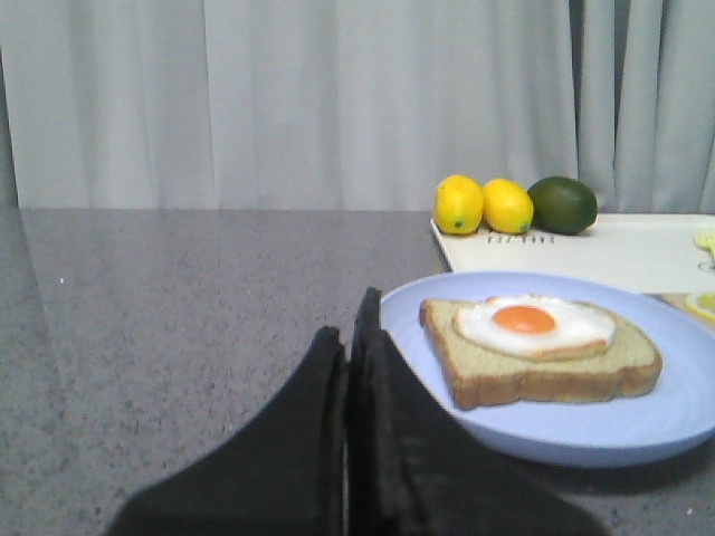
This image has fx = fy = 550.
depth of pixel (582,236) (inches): 26.3
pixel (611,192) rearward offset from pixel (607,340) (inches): 17.6
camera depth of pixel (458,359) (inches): 13.4
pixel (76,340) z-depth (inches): 16.5
